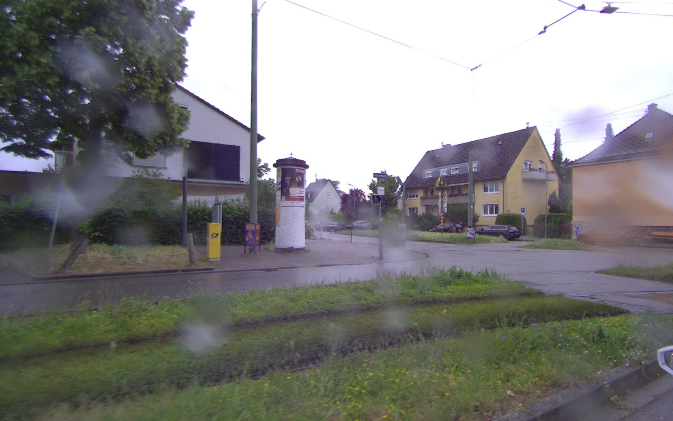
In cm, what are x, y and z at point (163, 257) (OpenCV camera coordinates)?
(-589, 153, 1183)

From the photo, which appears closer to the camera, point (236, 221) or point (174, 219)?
point (174, 219)

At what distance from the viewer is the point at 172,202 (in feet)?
56.8

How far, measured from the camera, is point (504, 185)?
42124mm

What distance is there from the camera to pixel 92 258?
35.4ft

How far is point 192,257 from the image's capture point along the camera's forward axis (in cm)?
1203

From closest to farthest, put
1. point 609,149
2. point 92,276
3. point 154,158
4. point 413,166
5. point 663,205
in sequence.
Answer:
point 92,276 → point 154,158 → point 663,205 → point 609,149 → point 413,166

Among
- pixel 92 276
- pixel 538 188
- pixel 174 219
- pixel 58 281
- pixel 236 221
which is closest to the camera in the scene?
pixel 58 281

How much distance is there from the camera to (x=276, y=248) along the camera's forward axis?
15.5 meters

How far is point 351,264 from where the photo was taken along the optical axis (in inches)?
474

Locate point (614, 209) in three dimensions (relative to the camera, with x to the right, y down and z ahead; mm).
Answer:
(23753, -98, 29548)

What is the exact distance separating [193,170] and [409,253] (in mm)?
14519

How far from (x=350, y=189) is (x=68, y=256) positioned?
49.3 metres

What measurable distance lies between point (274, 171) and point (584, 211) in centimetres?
2980

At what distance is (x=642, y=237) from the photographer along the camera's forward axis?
27987mm

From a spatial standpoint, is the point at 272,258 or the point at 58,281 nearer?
the point at 58,281

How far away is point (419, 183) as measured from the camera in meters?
53.7

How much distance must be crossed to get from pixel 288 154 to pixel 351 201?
138 feet

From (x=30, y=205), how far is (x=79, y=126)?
17.7ft

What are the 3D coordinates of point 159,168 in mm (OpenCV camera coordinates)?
(-10853, -2486, 21315)

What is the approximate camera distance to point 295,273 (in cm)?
1548

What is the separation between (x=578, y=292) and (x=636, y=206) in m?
29.0

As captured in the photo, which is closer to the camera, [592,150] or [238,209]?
[238,209]
